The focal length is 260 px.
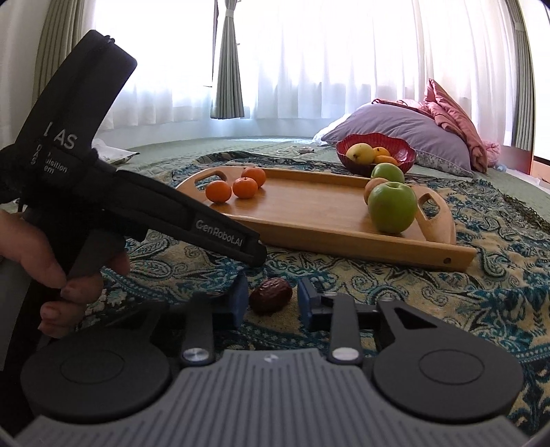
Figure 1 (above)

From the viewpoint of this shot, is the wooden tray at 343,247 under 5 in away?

Nope

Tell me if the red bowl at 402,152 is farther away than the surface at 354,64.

Nope

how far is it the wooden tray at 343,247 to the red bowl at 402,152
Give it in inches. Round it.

I get 21 in.

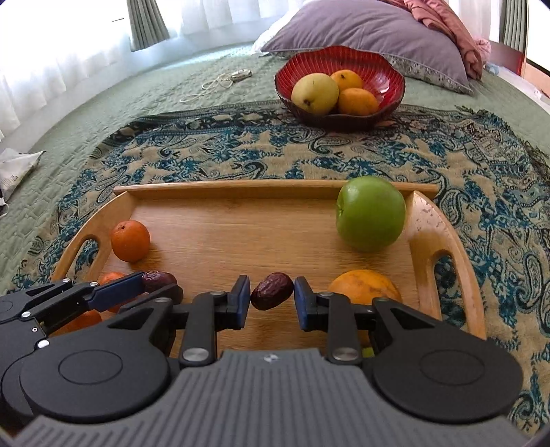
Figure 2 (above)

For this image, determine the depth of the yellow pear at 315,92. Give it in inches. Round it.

It's about 13 in away.

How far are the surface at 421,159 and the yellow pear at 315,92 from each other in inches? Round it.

It comes to 7 in.

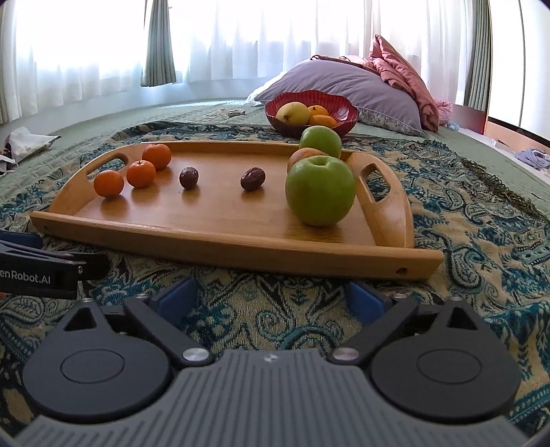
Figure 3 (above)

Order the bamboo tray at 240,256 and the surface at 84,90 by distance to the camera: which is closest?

The bamboo tray at 240,256 is closer to the camera.

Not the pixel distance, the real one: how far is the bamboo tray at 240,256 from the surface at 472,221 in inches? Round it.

Roughly 10 in.

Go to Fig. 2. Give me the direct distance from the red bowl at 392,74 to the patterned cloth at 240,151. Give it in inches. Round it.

Straight line: 11 in.

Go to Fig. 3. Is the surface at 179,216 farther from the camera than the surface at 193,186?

Nope

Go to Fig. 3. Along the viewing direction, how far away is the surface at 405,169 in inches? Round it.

That's 15 in.

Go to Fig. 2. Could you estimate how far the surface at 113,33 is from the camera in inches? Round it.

It's 38 in away.

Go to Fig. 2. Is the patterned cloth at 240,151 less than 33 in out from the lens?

Yep

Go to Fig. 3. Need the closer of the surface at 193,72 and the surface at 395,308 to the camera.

The surface at 395,308 sits closer.

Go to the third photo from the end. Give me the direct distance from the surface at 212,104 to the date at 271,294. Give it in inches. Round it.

Estimated: 74 in.

